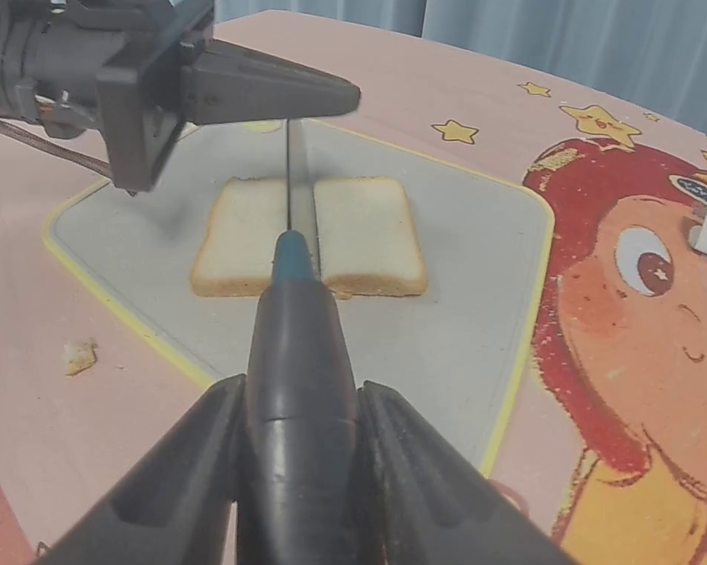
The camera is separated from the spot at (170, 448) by 0.068 m.
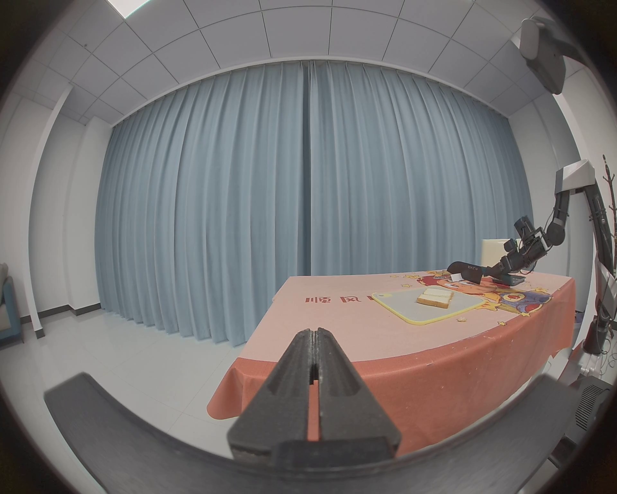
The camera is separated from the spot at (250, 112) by 1.231 m.
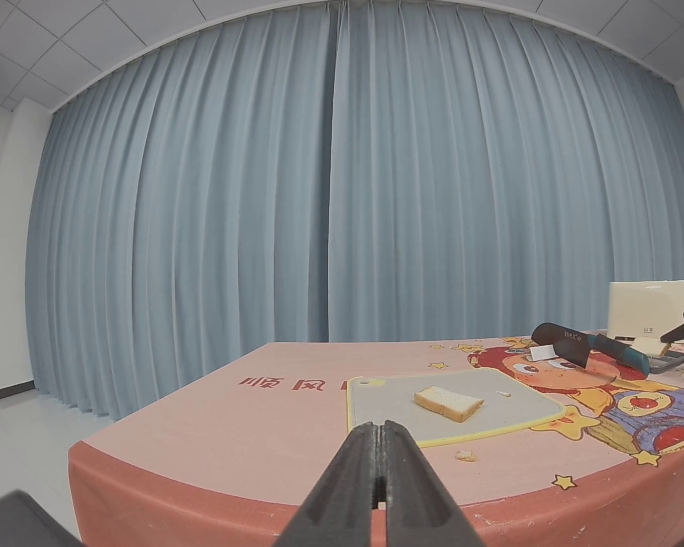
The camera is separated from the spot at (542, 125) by 1.153 m.
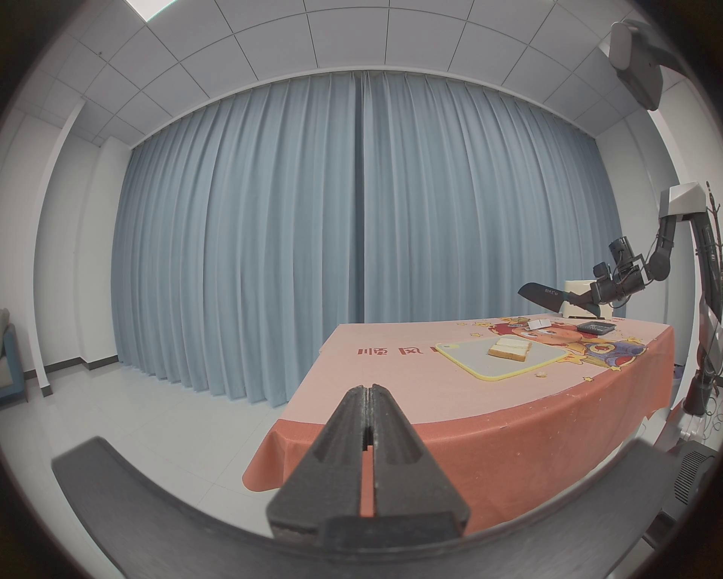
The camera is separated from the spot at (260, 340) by 1.234 m.
